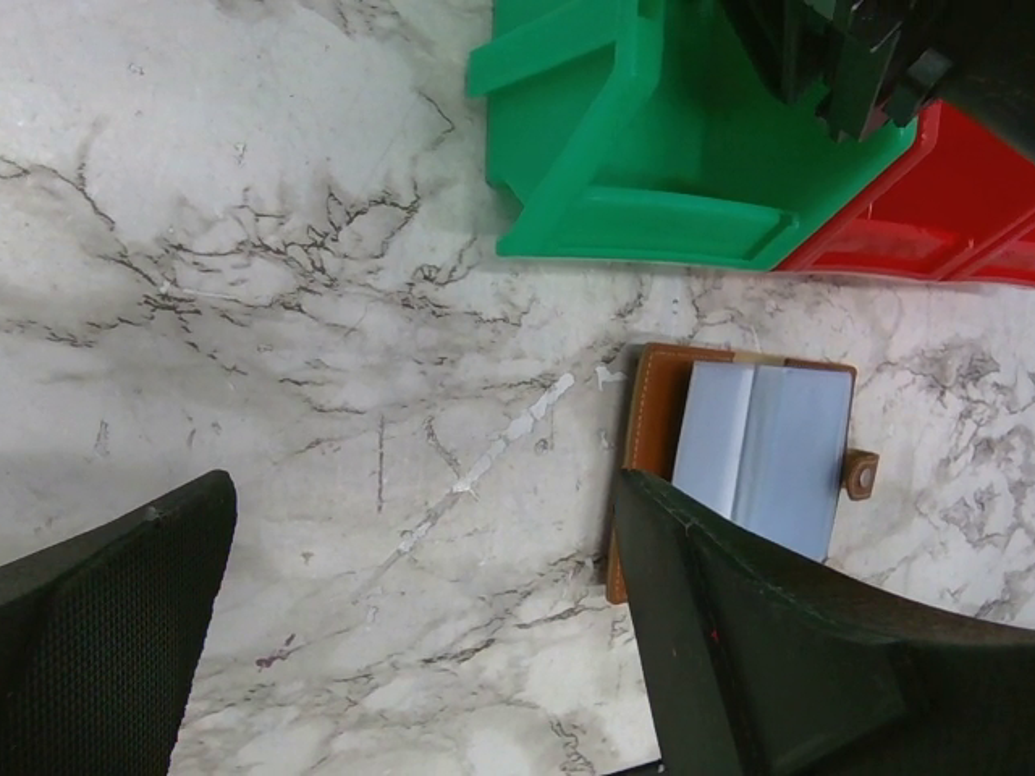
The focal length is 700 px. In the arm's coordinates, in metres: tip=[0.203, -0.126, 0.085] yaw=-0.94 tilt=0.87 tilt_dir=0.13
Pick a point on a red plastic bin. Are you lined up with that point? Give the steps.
Red plastic bin: at (948, 222)
Spot straight below the gripper: (307, 425)
Gap right in the image ≈ 0.272 m
Gap up in the image ≈ 0.070 m
Image right, in the arm's axes = (cos(yaw), sin(yaw)) = (cos(-0.94), sin(-0.94)) = (0.590, -0.808)
Image up, in the arm's axes = (-sin(yaw), cos(yaw)) = (0.808, 0.590)
Move = gap right × image right + gap up × image up = 0.272 × (0.590, -0.808) + 0.070 × (0.808, 0.590) = (0.217, -0.178) m
Target = tip + move = (0.203, -0.126) + (0.217, -0.178) = (0.420, -0.304) m
Distance to move = √(0.217² + (-0.178)²) = 0.281 m
Lined up (within 0.02 m)? 0.281 ≥ 0.02, so no
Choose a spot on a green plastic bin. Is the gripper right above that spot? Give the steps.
Green plastic bin: at (659, 165)
Spot straight below the gripper: (307, 425)
Gap right in the image ≈ 0.137 m
Gap up in the image ≈ 0.088 m
Image right, in the arm's axes = (cos(yaw), sin(yaw)) = (cos(-0.94), sin(-0.94)) = (0.590, -0.808)
Image up, in the arm's axes = (-sin(yaw), cos(yaw)) = (0.808, 0.590)
Move = gap right × image right + gap up × image up = 0.137 × (0.590, -0.808) + 0.088 × (0.808, 0.590) = (0.152, -0.059) m
Target = tip + move = (0.203, -0.126) + (0.152, -0.059) = (0.355, -0.185) m
Distance to move = √(0.152² + (-0.059)²) = 0.163 m
Lined up (within 0.02 m)? 0.163 ≥ 0.02, so no
